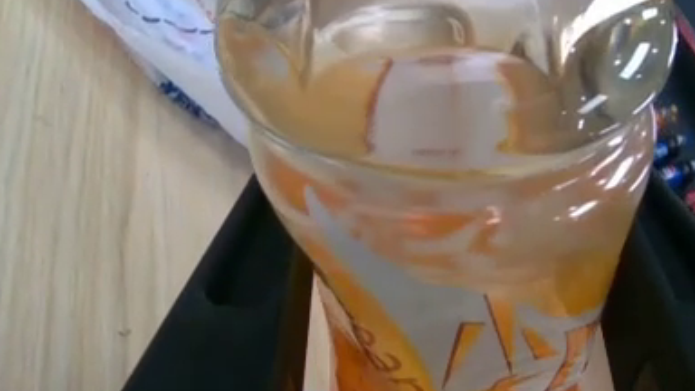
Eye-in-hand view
In the depth comparison of the spot at pixel (69,375) and the spot at pixel (232,386), the closer one is the spot at pixel (232,386).
In camera coordinates, the spot at pixel (686,357) has a depth of 7.0 cm.
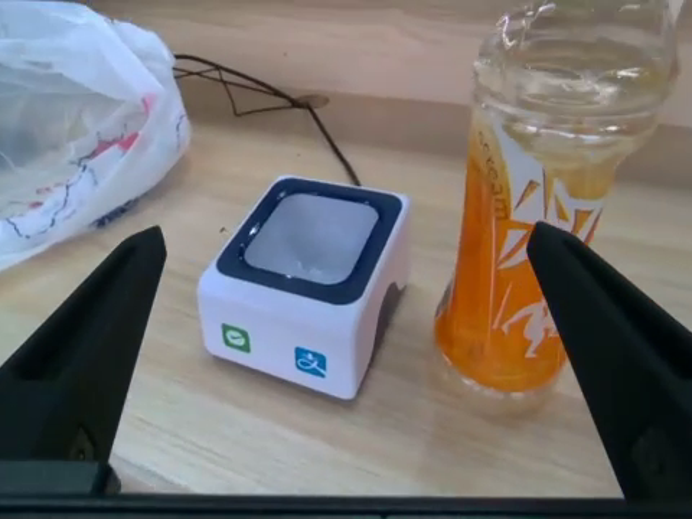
In the depth comparison of the spot at pixel (395,118) and the spot at pixel (297,287), the closer one is the spot at pixel (297,287).
In camera coordinates, the spot at pixel (316,231) has a depth of 27.8 cm.
